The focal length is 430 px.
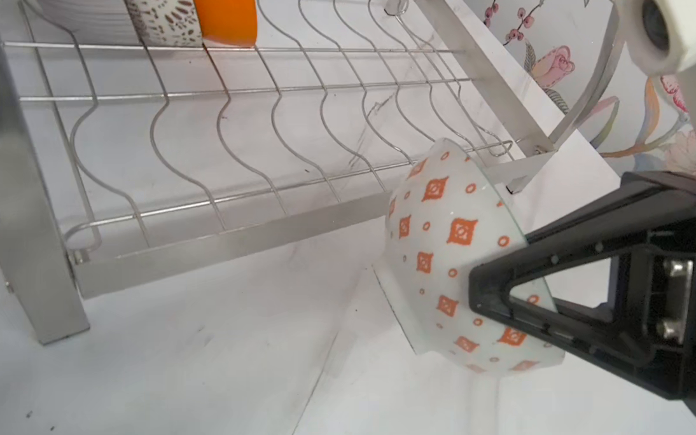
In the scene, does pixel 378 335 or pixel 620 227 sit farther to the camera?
pixel 378 335

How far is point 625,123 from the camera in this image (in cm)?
57.1

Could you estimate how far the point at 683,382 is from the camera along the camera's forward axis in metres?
0.125

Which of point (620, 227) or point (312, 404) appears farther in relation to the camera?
point (312, 404)

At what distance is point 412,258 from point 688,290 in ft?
0.325

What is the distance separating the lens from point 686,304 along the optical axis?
120mm

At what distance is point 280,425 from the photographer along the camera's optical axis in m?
0.252

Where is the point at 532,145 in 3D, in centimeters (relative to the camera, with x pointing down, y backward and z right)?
(-6.5, -39.2, 18.0)

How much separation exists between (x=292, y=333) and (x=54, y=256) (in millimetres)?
132

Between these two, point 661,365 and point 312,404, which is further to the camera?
point 312,404

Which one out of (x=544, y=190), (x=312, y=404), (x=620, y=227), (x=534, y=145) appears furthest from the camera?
(x=544, y=190)

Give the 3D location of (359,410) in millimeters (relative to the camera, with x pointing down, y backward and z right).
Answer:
(113, -268, 9)

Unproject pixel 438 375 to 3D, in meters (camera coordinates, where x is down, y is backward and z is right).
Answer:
(0.105, -0.295, 0.066)

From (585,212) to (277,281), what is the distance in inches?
8.11

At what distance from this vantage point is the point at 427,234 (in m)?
0.170

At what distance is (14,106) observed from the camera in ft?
0.488

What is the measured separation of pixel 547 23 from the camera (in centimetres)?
62.1

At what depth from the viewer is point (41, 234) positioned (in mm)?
183

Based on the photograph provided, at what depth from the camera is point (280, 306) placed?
292mm

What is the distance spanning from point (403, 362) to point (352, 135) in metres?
0.195

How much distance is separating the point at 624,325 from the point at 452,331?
6.6 centimetres

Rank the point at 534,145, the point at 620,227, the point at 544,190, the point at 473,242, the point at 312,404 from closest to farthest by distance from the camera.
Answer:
the point at 620,227, the point at 473,242, the point at 312,404, the point at 534,145, the point at 544,190

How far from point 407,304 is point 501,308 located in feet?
0.146
